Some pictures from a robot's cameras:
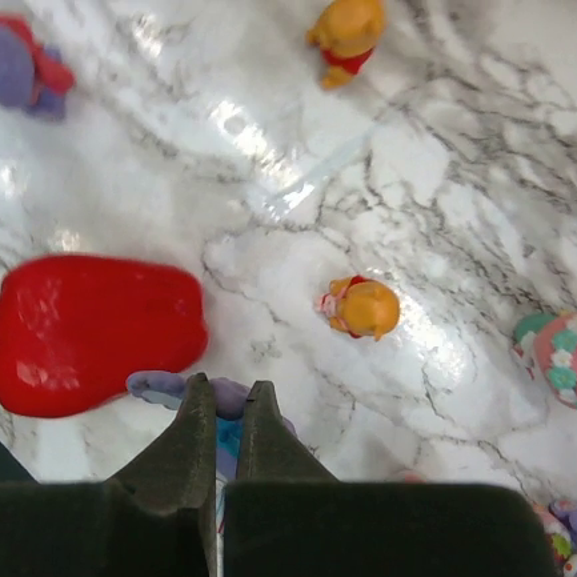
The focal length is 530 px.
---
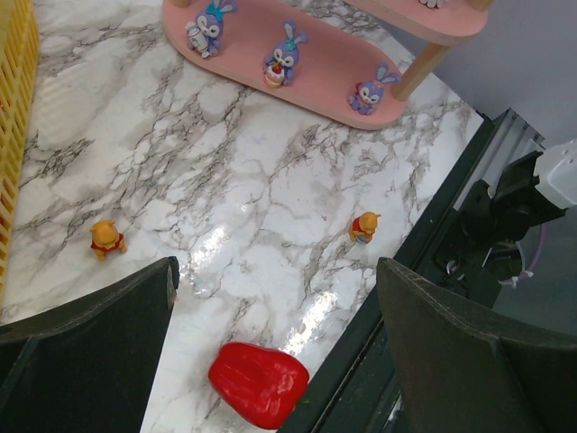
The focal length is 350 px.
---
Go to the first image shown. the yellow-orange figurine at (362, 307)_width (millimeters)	26
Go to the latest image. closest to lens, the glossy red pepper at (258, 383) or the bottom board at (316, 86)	glossy red pepper
